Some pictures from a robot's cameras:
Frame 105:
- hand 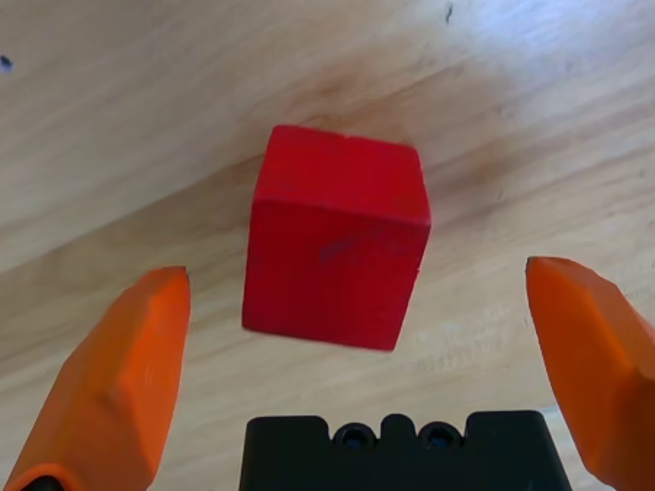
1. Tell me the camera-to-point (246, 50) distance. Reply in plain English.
Approximately 14.5 cm.
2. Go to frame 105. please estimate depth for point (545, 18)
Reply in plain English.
13.8 cm.
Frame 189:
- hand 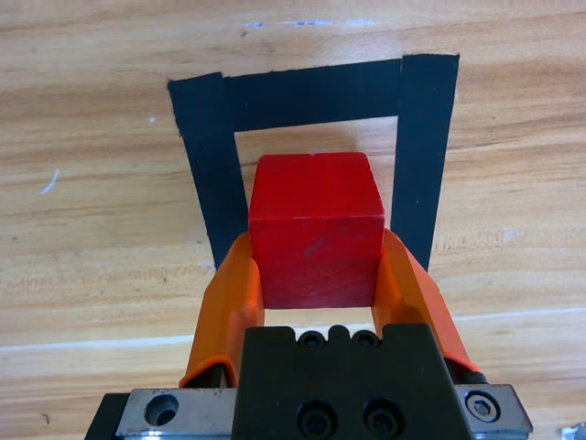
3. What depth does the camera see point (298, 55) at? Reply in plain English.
Maybe 12.3 cm.
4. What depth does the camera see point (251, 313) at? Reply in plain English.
Around 9.6 cm.
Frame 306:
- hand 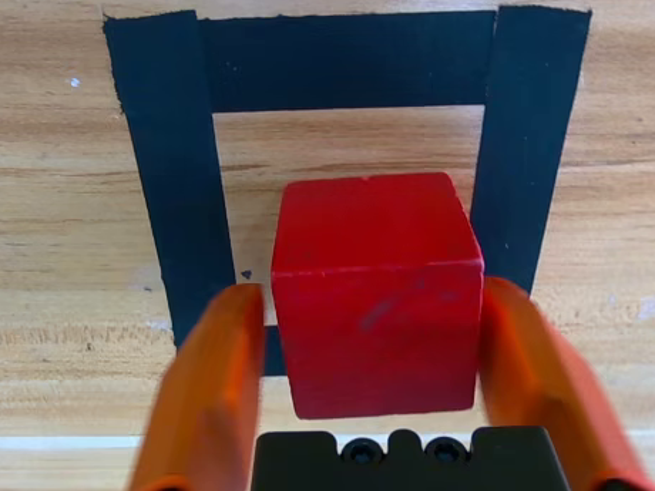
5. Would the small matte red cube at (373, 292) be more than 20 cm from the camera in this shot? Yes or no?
no
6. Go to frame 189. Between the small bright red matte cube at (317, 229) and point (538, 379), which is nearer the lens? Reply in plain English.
the small bright red matte cube at (317, 229)
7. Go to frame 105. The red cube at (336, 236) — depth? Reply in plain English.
Maybe 12.7 cm.
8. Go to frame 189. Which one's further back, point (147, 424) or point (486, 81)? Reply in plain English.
Point (486, 81) is farther.
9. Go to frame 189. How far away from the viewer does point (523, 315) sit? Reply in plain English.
Roughly 19.1 cm from the viewpoint.
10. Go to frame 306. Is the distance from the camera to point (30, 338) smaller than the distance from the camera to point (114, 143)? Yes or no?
no
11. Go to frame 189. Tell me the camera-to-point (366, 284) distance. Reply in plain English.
The camera is 11.6 cm from point (366, 284).
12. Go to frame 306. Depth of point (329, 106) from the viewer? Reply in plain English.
Its depth is about 12.9 cm.
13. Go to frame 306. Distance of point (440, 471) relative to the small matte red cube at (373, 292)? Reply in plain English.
Around 4.0 cm.
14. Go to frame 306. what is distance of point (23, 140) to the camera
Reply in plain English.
Approximately 13.3 cm.
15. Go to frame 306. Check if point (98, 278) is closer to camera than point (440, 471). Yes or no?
no
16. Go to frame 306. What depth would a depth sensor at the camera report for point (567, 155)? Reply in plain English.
I'd say 13.4 cm.
